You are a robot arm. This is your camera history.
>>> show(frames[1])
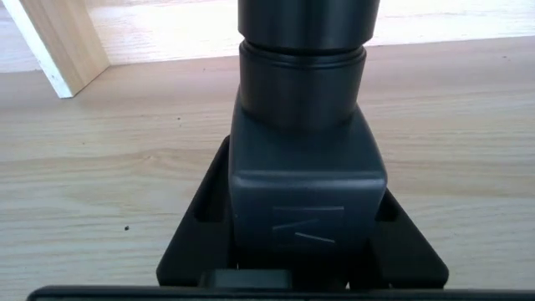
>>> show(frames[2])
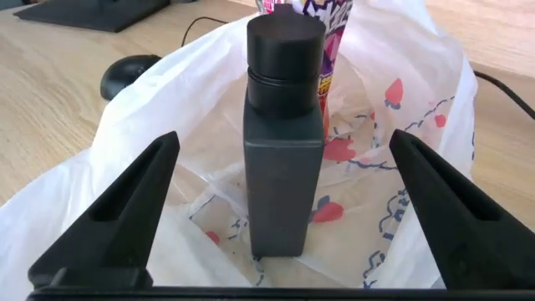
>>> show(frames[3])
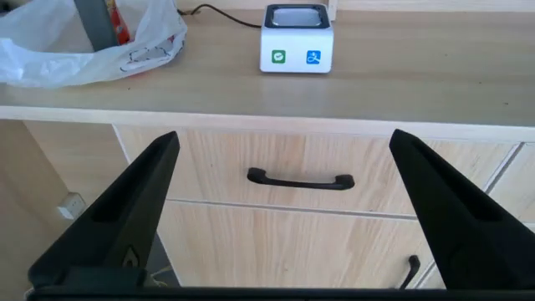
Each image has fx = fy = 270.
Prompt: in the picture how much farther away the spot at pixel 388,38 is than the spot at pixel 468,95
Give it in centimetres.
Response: By about 15.0 centimeters.

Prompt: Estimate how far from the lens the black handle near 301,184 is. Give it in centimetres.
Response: 33.0 centimeters, roughly.

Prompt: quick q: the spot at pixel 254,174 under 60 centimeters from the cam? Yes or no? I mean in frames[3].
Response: yes

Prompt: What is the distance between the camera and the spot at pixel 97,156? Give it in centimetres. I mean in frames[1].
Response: I'd say 22.5 centimeters.

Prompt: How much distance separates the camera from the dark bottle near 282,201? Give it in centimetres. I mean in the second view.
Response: About 12.7 centimeters from the camera.

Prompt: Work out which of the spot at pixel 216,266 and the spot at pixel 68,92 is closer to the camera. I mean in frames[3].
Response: Closer: the spot at pixel 68,92

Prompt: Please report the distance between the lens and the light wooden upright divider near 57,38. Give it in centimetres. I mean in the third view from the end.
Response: 31.2 centimeters, roughly.

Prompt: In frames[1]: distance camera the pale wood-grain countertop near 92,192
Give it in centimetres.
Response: It's 19.4 centimeters away.

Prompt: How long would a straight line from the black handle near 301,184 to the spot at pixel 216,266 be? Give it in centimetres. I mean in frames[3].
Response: Around 26.6 centimeters.

